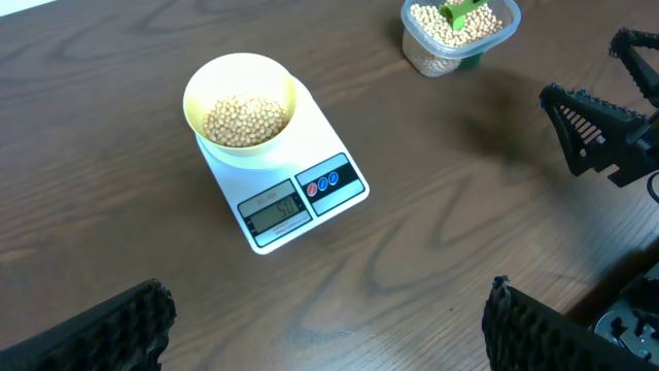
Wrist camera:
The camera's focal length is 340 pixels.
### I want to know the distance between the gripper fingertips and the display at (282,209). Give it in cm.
I'd put it at 28.3 centimetres.

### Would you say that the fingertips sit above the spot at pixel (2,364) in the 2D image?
Yes.

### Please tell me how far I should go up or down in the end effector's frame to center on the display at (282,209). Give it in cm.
For the arm to point straight at the display at (282,209), its up/down shift in the gripper frame is 11.5 centimetres down.

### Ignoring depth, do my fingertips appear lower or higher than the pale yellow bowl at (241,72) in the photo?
The fingertips are lower in the photo.

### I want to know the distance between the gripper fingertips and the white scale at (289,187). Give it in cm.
I'd put it at 29.1 centimetres.

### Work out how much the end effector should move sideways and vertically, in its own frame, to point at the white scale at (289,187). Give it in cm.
It's 4.8 centimetres to the left and 9.6 centimetres down.

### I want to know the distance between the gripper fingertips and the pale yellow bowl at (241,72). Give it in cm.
I'd put it at 34.2 centimetres.

